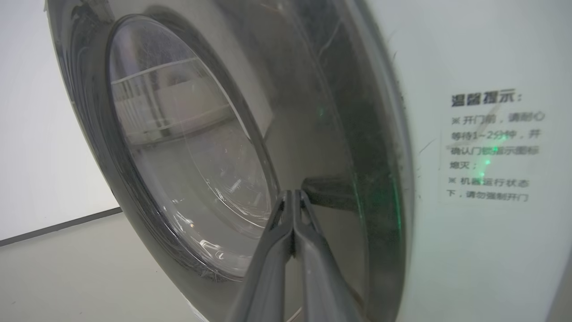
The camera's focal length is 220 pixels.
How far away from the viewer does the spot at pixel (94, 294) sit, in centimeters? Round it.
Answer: 71 centimeters
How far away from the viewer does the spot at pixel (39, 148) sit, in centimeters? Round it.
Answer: 84 centimeters
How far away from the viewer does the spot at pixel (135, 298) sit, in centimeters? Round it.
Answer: 70 centimeters
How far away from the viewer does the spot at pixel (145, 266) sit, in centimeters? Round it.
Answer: 80 centimeters
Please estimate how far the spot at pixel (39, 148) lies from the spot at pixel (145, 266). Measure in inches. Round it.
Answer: 26 inches
